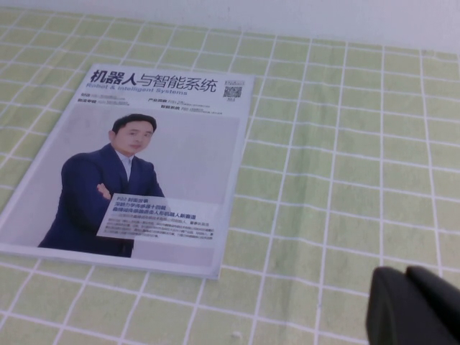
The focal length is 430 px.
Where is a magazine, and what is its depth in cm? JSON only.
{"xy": [128, 185], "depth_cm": 43.5}
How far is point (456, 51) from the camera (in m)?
0.580
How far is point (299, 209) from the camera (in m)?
0.413
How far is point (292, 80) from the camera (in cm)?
54.6
